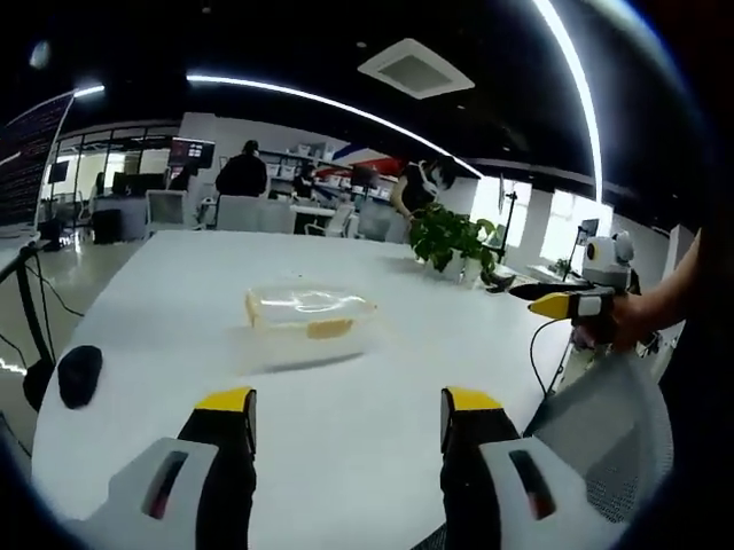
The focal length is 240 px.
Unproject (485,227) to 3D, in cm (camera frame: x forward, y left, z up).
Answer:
(85.5, -49.4, 19.8)

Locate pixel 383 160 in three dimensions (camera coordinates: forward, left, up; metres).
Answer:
(5.767, -0.602, 3.016)

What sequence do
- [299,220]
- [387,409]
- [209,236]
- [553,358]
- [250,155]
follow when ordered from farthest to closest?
1. [299,220]
2. [250,155]
3. [209,236]
4. [553,358]
5. [387,409]

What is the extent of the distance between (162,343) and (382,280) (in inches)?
24.29

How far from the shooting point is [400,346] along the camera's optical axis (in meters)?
0.402

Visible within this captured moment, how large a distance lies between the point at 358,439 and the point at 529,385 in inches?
12.79

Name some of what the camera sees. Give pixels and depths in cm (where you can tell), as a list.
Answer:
- white table [161,287]: 39.3 cm
- potted plant [455,243]: 83.8 cm
- container [307,317]
- yellow latch [329,330]: 29.9 cm
- black mouse [79,376]

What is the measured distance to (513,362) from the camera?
0.395 meters

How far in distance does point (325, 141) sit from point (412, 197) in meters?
4.906

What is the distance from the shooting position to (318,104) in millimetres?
4222

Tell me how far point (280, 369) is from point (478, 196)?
6.325 meters

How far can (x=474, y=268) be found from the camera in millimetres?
856

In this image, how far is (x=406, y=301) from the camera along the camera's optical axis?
0.616 meters

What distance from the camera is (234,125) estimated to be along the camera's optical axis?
14.026 ft

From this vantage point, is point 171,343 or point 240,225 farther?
point 240,225

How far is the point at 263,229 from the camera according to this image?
4.732 feet

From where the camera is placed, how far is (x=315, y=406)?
0.799 feet

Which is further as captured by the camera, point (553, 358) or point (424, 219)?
point (424, 219)
